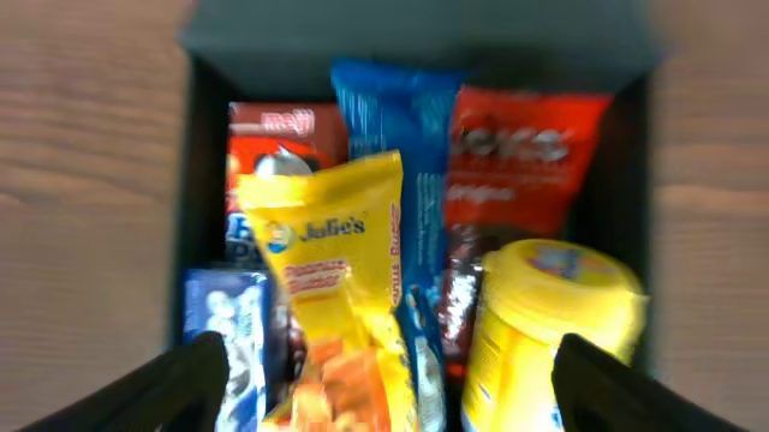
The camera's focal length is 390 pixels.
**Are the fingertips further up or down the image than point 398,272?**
down

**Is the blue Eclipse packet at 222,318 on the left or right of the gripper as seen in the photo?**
left

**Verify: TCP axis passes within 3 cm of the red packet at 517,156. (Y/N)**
N

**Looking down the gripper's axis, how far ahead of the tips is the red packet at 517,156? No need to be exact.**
11 cm

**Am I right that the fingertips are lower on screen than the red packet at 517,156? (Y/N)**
Y

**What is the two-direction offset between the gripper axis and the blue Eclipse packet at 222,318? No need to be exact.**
6 cm left / 3 cm down

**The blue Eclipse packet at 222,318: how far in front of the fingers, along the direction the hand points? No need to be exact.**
5 cm

